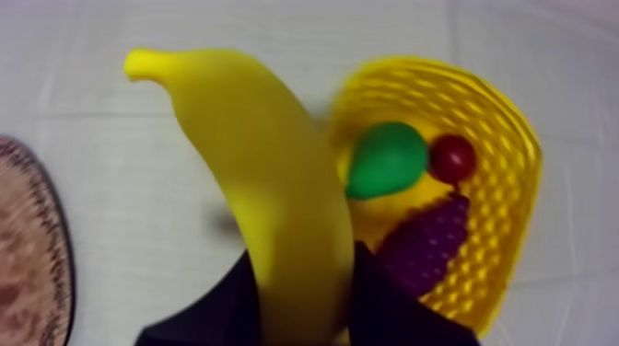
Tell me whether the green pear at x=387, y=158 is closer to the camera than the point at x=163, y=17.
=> Yes
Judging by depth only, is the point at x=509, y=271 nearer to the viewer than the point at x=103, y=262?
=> Yes
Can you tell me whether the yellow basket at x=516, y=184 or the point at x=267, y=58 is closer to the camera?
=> The yellow basket at x=516, y=184
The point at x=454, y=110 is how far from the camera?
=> Approx. 296 millimeters
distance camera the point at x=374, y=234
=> Approx. 327 millimeters
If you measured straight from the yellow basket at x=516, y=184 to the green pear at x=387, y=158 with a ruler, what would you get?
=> Approx. 115 millimeters
